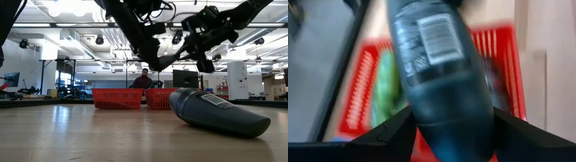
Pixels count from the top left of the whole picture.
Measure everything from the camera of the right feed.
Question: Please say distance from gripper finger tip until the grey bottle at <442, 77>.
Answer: 41 mm

